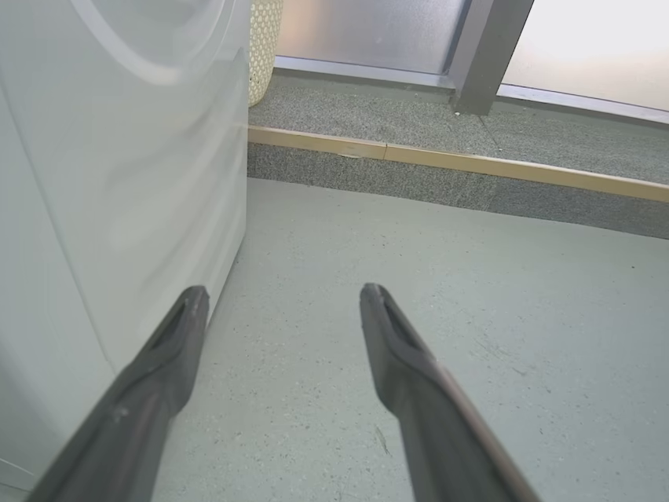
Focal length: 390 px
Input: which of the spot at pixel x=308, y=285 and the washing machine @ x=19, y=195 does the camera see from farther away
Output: Between the spot at pixel x=308, y=285 and the washing machine @ x=19, y=195, the one lying at greater depth is the spot at pixel x=308, y=285.
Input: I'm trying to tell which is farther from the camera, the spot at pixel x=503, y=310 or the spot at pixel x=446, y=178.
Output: Measured from the camera, the farther of the spot at pixel x=503, y=310 and the spot at pixel x=446, y=178 is the spot at pixel x=446, y=178.
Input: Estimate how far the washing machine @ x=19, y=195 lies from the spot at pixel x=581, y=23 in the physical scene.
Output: The real-world distance between the spot at pixel x=581, y=23 and the washing machine @ x=19, y=195 is approximately 1168 mm.
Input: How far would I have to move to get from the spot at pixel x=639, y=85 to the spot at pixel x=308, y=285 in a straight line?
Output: The actual distance between the spot at pixel x=639, y=85 and the spot at pixel x=308, y=285 is close to 1016 mm.
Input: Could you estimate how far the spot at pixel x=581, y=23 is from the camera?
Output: In this image, the depth of the spot at pixel x=581, y=23 is roughly 932 mm.
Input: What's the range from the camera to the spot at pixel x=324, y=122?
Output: In camera coordinates, the spot at pixel x=324, y=122 has a depth of 816 mm.
